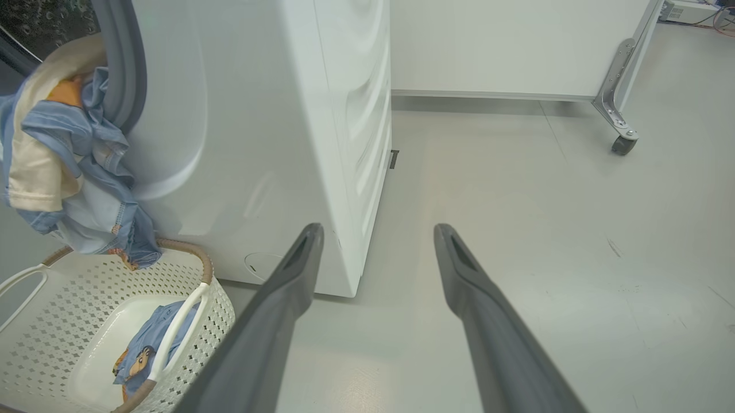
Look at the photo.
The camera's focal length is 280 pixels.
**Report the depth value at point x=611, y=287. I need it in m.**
0.477 meters.

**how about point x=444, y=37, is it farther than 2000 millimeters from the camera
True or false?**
False.

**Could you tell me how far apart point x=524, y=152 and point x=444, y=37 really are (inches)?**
15.1 inches.

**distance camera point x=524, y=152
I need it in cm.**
76.5 centimeters.

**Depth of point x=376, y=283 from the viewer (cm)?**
52.6 centimeters.

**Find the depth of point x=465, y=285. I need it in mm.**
86 millimeters.

